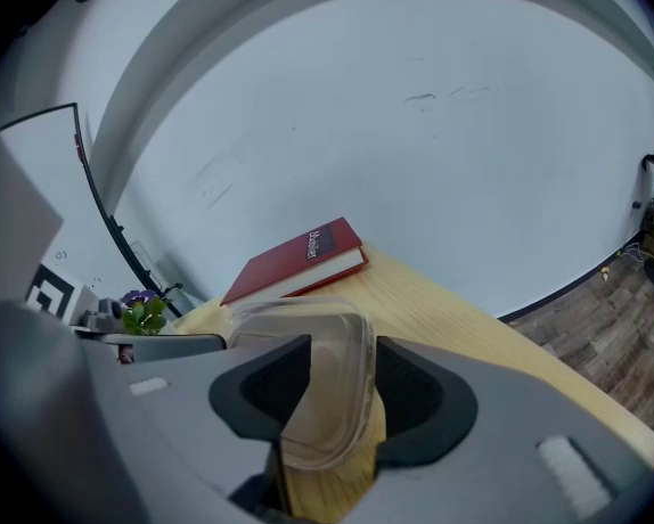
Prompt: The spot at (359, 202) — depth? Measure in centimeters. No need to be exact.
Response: Roughly 41 cm.

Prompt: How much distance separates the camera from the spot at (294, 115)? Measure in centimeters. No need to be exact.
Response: Roughly 33 cm.

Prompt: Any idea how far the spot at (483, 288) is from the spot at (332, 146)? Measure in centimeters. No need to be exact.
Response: Roughly 67 cm.

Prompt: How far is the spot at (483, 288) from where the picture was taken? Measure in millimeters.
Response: Roughly 466 mm.

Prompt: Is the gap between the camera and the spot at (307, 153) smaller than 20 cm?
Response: No.

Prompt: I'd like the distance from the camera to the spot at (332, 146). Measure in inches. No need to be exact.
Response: Roughly 14 in.

